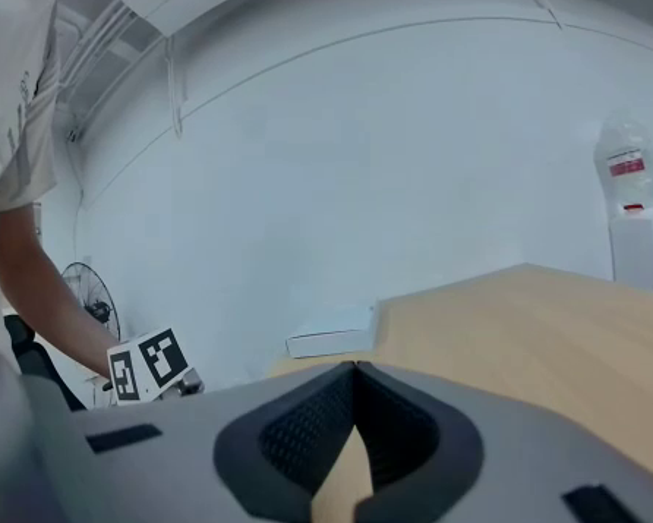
Prompt: From where this photo was taken, how far away is the box near <328, 342>?
Response: 57.0cm.

Prompt: the point at <505, 333> vs the point at <410, 207>, which is further away
Response: The point at <410, 207>.

Prompt: From this vantage point, how far off is the point at <220, 151>?
Response: 113.3cm.

